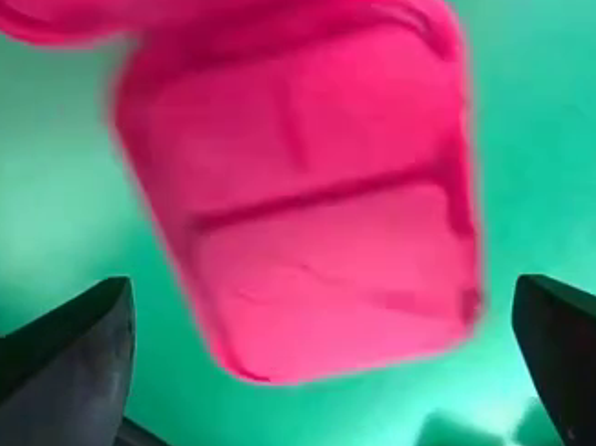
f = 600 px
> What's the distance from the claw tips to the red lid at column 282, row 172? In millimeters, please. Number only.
35
